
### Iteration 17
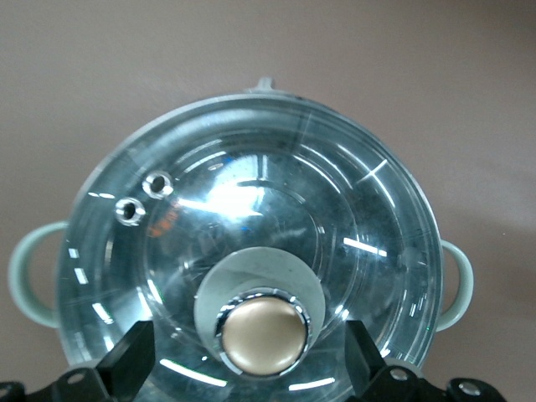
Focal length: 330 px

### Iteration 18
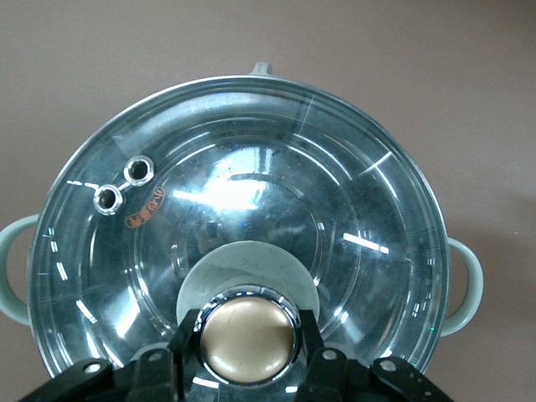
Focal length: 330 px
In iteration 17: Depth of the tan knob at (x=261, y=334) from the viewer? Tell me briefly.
Roughly 14.9 cm.
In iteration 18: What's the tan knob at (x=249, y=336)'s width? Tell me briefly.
Around 3.9 cm across.
